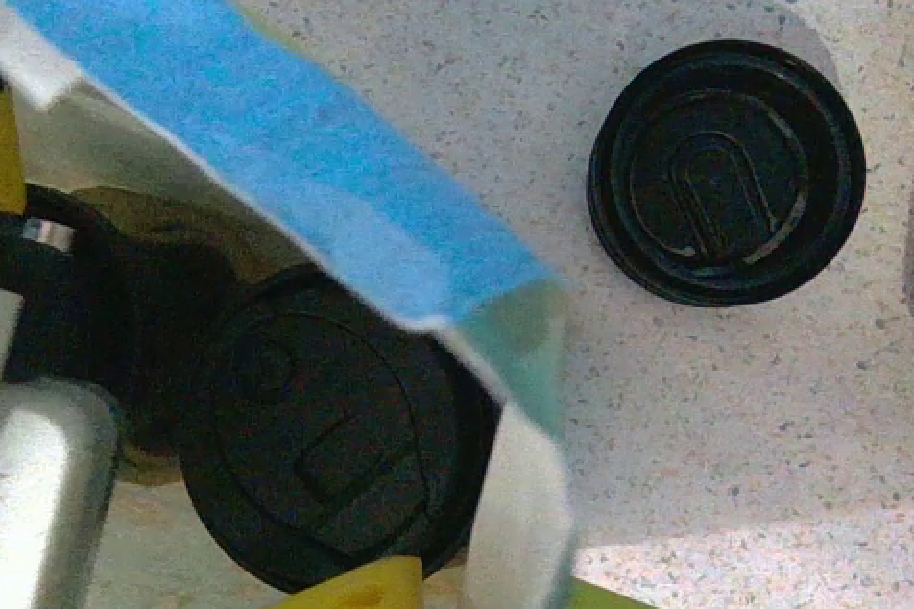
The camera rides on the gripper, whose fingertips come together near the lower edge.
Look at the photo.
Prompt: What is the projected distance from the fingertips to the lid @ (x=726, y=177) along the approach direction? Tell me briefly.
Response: 0.195 meters along the approach axis.

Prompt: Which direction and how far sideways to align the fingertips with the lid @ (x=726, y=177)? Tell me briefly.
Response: It comes to 0.100 meters to the right.

